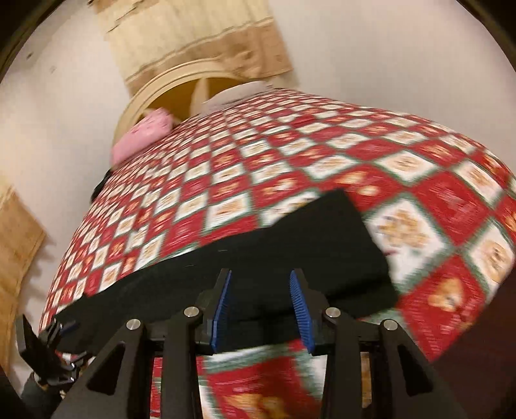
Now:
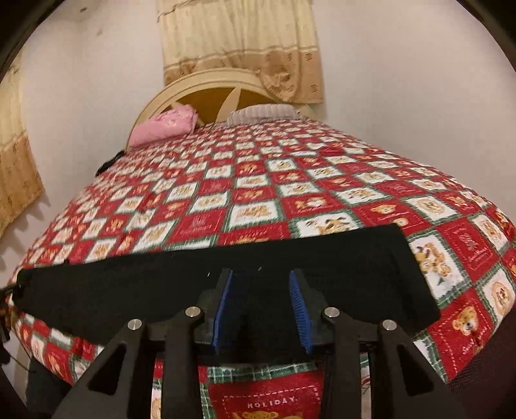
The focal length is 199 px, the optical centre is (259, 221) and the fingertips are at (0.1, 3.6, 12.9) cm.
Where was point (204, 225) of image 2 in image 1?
[188, 232]
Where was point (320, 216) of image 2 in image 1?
[287, 199]
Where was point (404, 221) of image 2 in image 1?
[373, 189]
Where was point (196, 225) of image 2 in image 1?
[181, 234]
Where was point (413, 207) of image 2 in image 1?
[384, 169]
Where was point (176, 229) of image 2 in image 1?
[167, 241]
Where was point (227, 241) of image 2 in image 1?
[207, 244]
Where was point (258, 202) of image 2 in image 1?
[233, 197]
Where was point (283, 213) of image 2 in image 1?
[254, 204]
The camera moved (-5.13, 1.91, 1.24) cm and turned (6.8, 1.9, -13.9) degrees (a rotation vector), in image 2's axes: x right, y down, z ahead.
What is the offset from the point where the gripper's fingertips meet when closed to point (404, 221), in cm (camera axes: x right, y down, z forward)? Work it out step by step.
Same point in image 1: (373, 189)
Lens distortion: too large to triangulate
Estimated depth ≈ 20.4 cm
Right of the camera ≈ 18.6 cm
Down from the camera ≈ 0.1 cm
Offset = (right, down, depth) - fingertips = (18.6, 0.1, 20.4) - (0.1, 3.6, 12.9) = (18.5, -3.5, 7.5) cm
If I closed now, would that point be between the fingertips? no
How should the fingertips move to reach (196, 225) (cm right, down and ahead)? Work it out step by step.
Same point in image 1: (181, 234)
Lens distortion: too large to triangulate
Estimated depth ≈ 30.9 cm
Right of the camera ≈ -10.1 cm
Down from the camera ≈ 0.7 cm
Offset = (right, down, depth) - fingertips = (-10.1, 0.7, 30.9) - (0.1, 3.6, 12.9) = (-10.2, -2.9, 18.0) cm
If I closed now, would that point be between the fingertips? no
